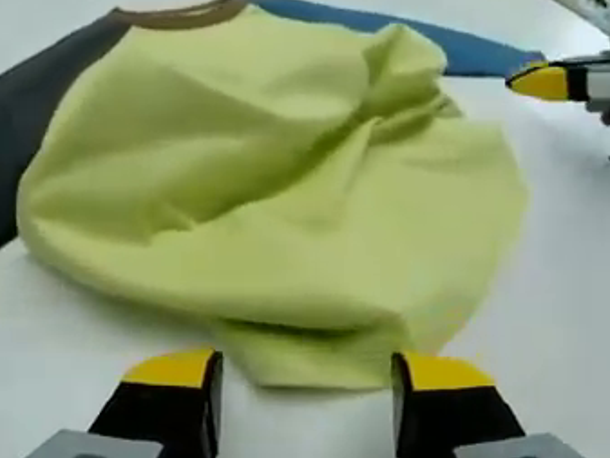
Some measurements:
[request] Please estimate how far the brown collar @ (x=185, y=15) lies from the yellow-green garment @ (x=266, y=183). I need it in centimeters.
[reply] Best guess: 20.9 centimeters.
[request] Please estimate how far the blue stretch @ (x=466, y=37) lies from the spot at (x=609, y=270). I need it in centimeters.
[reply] Best guess: 35.1 centimeters.
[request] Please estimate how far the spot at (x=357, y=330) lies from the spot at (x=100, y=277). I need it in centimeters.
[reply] Best guess: 9.1 centimeters.
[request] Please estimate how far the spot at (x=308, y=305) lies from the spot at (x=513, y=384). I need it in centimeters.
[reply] Best guess: 10.5 centimeters.
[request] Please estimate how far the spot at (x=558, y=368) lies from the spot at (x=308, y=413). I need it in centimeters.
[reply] Best guess: 12.6 centimeters.
